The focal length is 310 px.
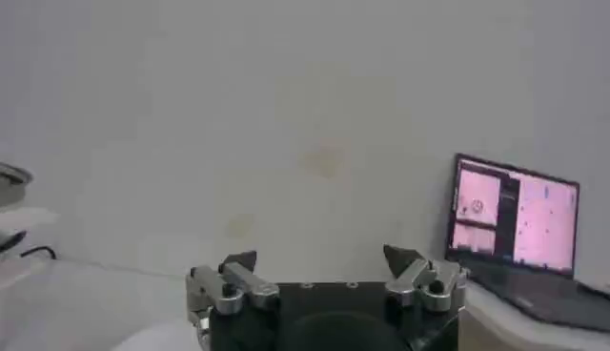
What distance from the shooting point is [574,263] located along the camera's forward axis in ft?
2.53

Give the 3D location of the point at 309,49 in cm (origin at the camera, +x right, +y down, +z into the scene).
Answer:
(0.5, -28.5, 67.6)

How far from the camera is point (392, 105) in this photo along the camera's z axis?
71.1cm

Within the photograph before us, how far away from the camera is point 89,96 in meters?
0.63

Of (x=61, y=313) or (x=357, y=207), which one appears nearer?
(x=61, y=313)

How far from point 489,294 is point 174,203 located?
636 mm

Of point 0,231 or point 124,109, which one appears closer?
point 0,231

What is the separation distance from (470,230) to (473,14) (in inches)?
19.88

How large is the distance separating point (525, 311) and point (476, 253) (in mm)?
237

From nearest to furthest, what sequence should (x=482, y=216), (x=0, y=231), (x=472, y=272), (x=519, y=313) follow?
(x=0, y=231), (x=519, y=313), (x=472, y=272), (x=482, y=216)

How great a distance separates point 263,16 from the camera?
65.9 cm

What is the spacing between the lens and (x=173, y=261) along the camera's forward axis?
26.51 inches

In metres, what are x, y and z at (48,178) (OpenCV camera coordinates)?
(-0.540, -0.002, 0.639)

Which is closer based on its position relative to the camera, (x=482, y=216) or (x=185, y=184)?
(x=185, y=184)

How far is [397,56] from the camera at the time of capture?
0.70 meters

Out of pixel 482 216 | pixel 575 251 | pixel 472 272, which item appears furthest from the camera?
pixel 575 251

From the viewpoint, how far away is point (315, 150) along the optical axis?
2.277 ft

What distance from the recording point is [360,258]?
728 mm

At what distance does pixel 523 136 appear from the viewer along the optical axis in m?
0.77

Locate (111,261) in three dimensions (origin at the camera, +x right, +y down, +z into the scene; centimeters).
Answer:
(-41.7, 17.4, 65.7)

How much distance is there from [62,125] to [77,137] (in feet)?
0.13

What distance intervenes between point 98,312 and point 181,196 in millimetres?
253

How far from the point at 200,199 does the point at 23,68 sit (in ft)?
1.43
